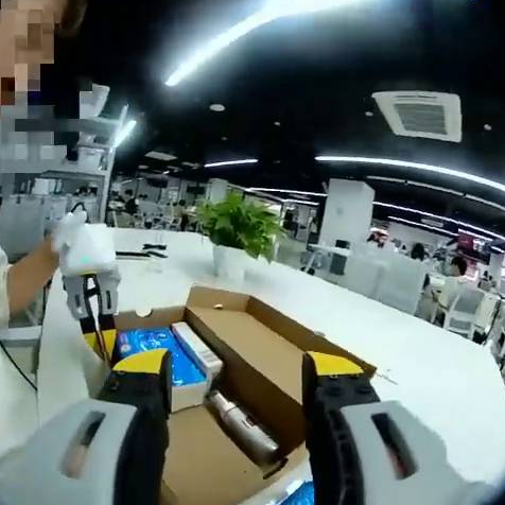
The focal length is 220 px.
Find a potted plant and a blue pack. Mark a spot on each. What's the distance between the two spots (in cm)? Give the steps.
Potted plant: at (241, 228), depth ≈ 81.9 cm
Blue pack: at (133, 341), depth ≈ 29.2 cm
Gap in the image plane ≈ 29.1 cm
Depth gap = 81.9 − 29.2 = 52.7 cm
Straight-line distance = √(gap in the image plane² + depth gap²) = √(29.1² + 52.7²) = 60.2 cm
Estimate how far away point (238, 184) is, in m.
5.29
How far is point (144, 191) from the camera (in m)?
5.17
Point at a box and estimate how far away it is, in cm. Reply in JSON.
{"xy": [272, 398], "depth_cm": 21.3}
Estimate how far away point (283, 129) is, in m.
3.24
